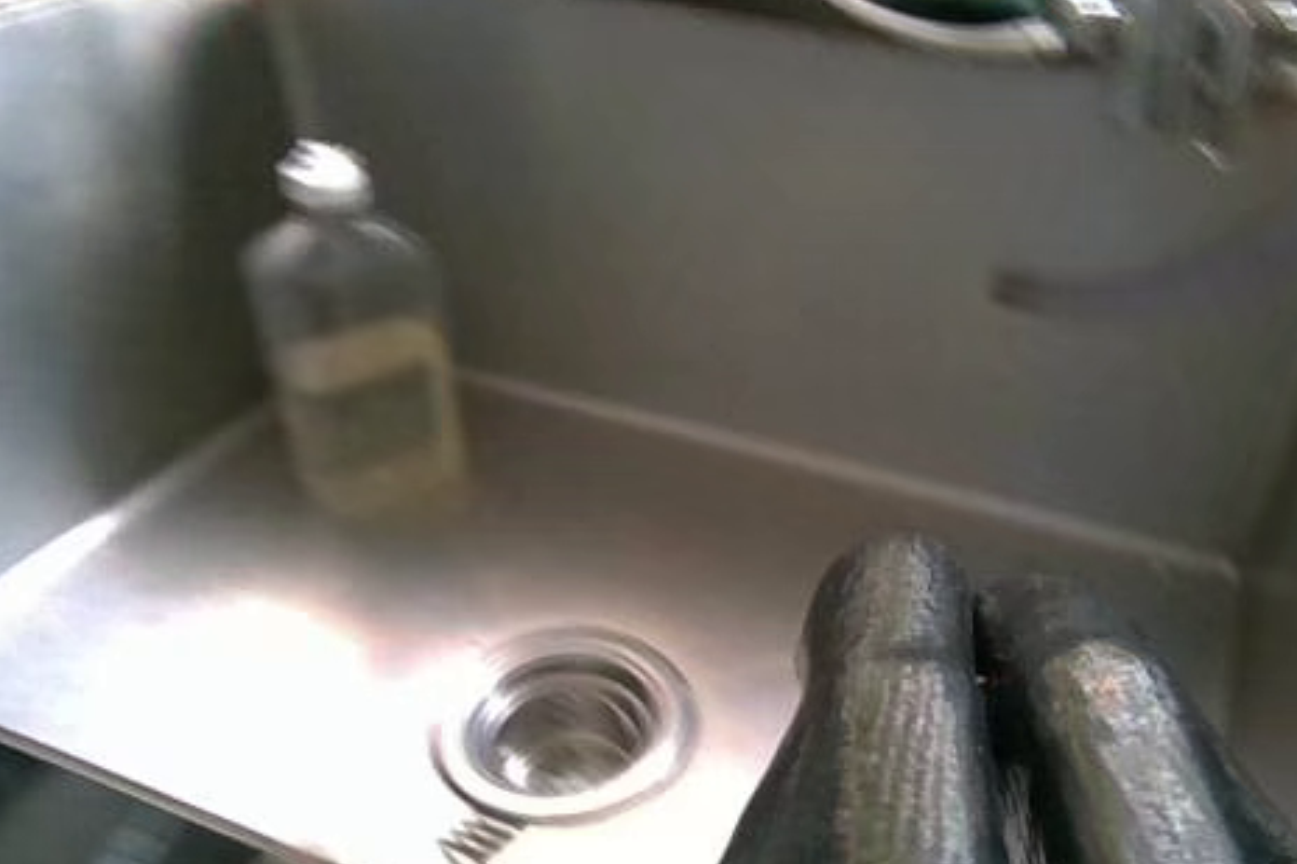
The drain seen at column 580, row 720 — how wide is it in reality? No need to be exact.
Answer: Somewhere near 11 cm.
How far does the drain seen at column 580, row 720 lie from the point of view of this shot? No need to be exact.
Answer: That's 48 cm.
